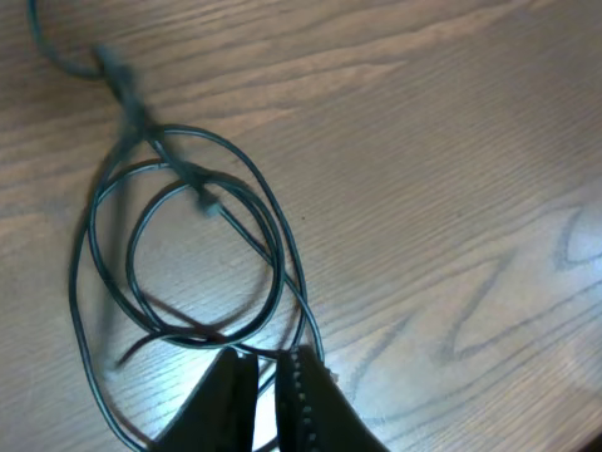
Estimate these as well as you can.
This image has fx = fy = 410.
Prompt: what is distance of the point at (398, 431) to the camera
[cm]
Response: 32.3 cm

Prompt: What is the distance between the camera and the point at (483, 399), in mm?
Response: 350 mm

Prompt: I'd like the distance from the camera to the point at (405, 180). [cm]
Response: 33.0 cm

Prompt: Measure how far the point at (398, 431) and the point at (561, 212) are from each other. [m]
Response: 0.240 m

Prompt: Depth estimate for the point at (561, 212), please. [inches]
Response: 15.0 in

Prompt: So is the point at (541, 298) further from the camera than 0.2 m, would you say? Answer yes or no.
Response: yes

